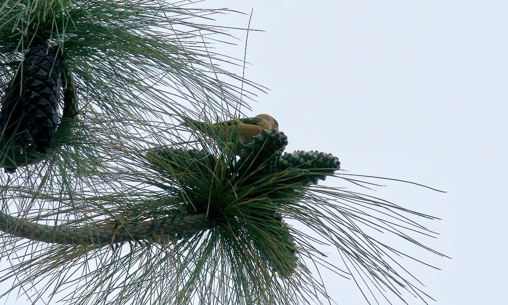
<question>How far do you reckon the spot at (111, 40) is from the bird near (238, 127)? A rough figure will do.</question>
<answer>0.21 meters</answer>
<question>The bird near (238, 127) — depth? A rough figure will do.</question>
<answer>1.12 meters</answer>
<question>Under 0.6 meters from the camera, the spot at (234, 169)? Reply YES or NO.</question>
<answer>NO</answer>
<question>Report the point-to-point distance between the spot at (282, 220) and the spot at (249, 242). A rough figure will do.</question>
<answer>0.06 meters</answer>
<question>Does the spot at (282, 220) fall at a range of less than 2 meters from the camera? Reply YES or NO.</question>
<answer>YES</answer>
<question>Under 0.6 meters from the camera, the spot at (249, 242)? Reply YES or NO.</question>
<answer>NO</answer>
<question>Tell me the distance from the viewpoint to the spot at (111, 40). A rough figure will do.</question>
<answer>0.99 meters</answer>
